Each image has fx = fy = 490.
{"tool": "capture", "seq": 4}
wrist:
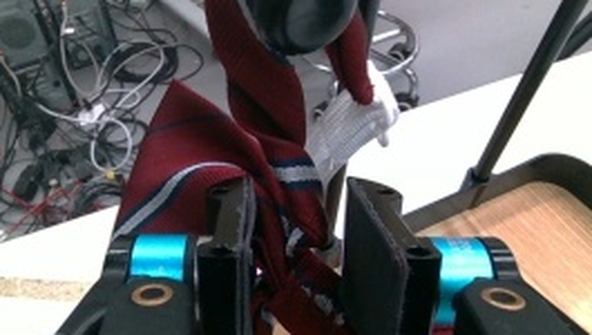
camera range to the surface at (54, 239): 279 millimeters
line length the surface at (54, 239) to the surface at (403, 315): 262 millimeters
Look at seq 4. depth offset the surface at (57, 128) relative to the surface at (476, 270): 1164 millimeters
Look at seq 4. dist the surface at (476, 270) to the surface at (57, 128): 1346 millimeters
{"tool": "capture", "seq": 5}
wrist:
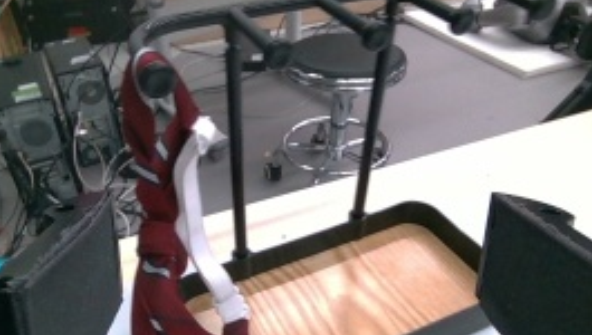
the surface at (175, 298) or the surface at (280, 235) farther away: the surface at (280, 235)
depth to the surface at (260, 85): 2164 millimeters
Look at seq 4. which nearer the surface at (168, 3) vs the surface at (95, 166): the surface at (95, 166)
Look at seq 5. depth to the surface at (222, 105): 1994 millimeters
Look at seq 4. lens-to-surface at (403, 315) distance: 75 millimeters
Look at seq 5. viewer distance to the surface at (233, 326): 233 millimeters
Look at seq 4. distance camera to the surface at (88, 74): 1407 millimeters
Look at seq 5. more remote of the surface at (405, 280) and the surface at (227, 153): the surface at (227, 153)
